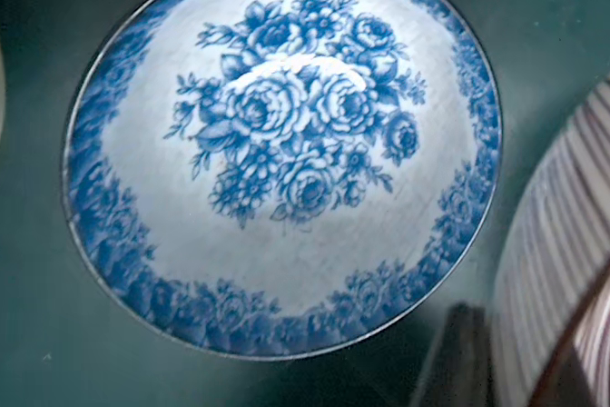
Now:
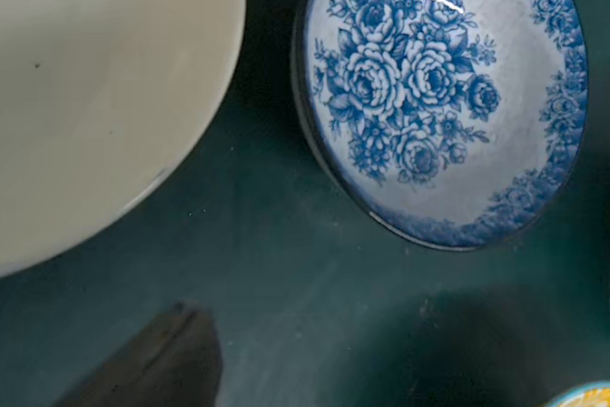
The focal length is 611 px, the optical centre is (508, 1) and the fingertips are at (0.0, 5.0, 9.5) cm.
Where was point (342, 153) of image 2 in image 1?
[198, 195]
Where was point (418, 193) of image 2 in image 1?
[283, 241]
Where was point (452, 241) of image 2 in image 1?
[250, 348]
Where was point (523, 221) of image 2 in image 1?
[352, 332]
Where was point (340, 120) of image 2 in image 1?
[213, 151]
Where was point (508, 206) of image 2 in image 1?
[351, 304]
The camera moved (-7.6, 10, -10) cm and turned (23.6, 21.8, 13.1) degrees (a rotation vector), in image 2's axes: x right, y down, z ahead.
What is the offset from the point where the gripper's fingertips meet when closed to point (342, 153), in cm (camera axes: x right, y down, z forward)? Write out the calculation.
In image 1: (198, 195)
Lens distortion: small
Corrected for the turn = (198, 195) rotated by (-23.6, -21.8, -13.1) degrees = (-269, 898)
Disparity in y = 898 − 153 = 745 px
Pixels from centre = 898 − 1 = 897 px
Depth = (focal length × move down − pixels from centre × move ahead) ÷ disparity = (611 × 10 − 897 × (-10)) ÷ 745 = (6110 − (-8970)) ÷ 745 = 15080 ÷ 745 = 20.2 cm
Right of the camera ≈ -5.5 cm
Down from the camera ≈ 4.7 cm
Offset = (right, down, depth) − fingertips = (-5.5, 4.7, 20.2) − (0.0, 5.0, 9.5) = (-5.5, -0.3, 10.7) cm
Is that point where the fingertips would close? no
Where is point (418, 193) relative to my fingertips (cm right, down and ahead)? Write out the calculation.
In image 1: (283, 241)
Lens distortion: small
Corrected for the turn = (283, 241) rotated by (-23.6, -21.8, -13.1) degrees = (-68, 902)
Disparity in y = 902 − 193 = 709 px
Pixels from centre = 902 − 1 = 901 px
Depth = (focal length × move down − pixels from centre × move ahead) ÷ disparity = (611 × 10 − 901 × (-10)) ÷ 709 = (6110 − (-9010)) ÷ 709 = 15120 ÷ 709 = 21.3 cm
Right of the camera ≈ -3.1 cm
Down from the camera ≈ 6.3 cm
Offset = (right, down, depth) − fingertips = (-3.1, 6.3, 21.3) − (0.0, 5.0, 9.5) = (-3.1, 1.3, 11.8) cm
Is that point where the fingertips would close? no
